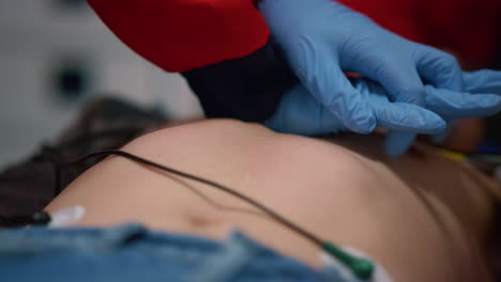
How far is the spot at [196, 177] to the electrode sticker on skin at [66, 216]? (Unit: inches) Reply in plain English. About 5.5 inches apart.
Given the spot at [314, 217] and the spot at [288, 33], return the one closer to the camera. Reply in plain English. the spot at [314, 217]
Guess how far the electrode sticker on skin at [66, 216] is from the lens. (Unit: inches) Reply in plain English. Roughly 27.9 inches from the viewpoint.
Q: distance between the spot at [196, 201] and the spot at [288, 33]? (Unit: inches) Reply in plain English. About 11.4 inches.
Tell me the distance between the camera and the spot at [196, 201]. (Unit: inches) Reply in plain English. 28.3 inches or so.
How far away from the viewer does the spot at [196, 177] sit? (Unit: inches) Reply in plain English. Estimated at 28.9 inches.
